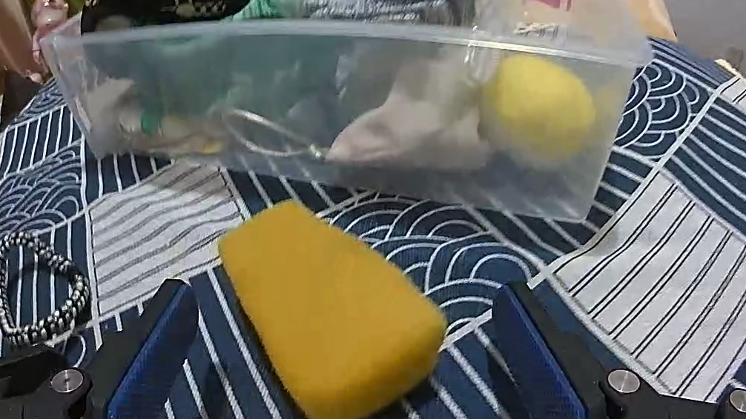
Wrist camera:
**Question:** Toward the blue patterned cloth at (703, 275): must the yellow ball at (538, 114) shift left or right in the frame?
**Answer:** Right.

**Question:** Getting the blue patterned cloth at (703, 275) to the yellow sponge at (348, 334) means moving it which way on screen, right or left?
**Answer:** Left.

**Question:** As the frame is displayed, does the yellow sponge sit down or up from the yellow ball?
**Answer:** Down.

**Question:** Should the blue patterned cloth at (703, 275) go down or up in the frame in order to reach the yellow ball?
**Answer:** Up.

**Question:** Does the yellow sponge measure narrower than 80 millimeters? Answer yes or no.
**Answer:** Yes.

